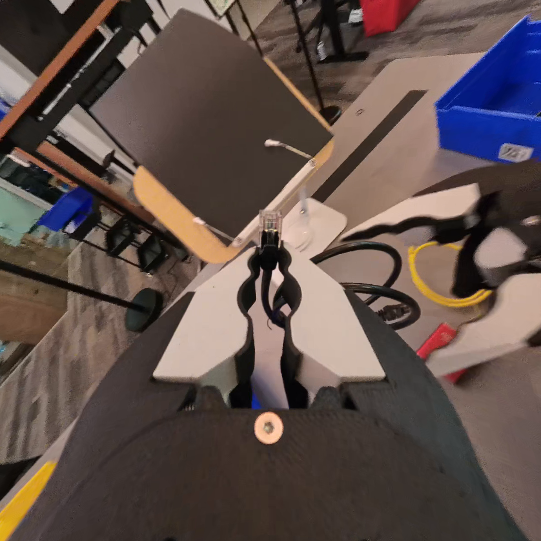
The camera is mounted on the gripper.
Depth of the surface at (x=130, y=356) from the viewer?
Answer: 7 centimetres
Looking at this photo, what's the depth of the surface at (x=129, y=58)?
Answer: 251 centimetres
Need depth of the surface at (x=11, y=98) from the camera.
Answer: 244 centimetres
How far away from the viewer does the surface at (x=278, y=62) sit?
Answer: 281 centimetres
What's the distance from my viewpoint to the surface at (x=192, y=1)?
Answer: 313 centimetres
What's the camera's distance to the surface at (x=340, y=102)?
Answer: 187 centimetres
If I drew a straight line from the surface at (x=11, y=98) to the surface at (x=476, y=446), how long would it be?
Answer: 426 centimetres
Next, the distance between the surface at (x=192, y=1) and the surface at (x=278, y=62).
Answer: 167 centimetres
